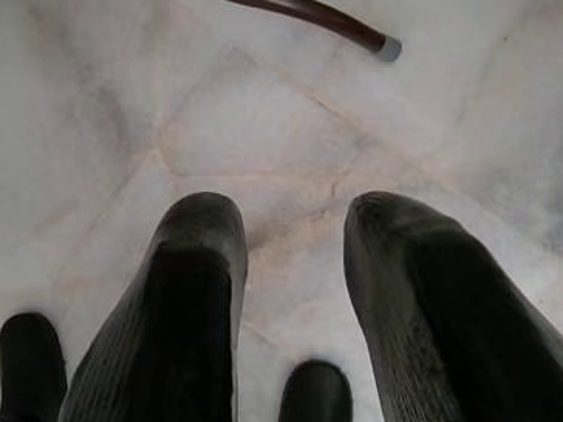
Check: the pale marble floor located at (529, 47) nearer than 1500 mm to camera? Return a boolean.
true
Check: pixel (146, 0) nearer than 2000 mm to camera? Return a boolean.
true
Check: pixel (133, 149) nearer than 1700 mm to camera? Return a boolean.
true
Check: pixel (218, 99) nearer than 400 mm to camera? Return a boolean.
false
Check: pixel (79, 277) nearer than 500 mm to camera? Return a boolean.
false
